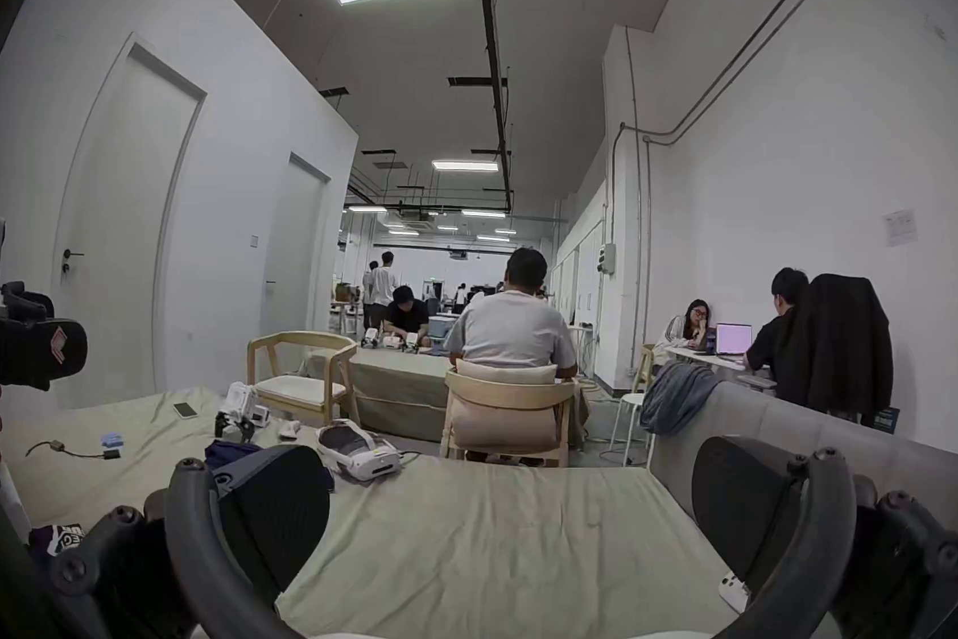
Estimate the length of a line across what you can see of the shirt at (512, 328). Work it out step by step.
Real size ≈ 51.1 cm
Endpoints: (452, 328), (568, 329)
Apparent size = sqrt((568 - 452)^2 + (329 - 328)^2) = 116 px
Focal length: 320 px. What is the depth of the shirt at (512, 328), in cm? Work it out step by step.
Distance from the camera = focal length * real size / apparent size = 320 * 51.1 / 116 = 141.0 cm
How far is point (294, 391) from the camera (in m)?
1.398
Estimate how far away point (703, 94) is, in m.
2.698
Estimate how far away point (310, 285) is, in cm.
330.4
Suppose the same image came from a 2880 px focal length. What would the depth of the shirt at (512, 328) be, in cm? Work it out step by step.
Distance from the camera = focal length * real size / apparent size = 2880 * 51.1 / 116 = 1268.7 cm
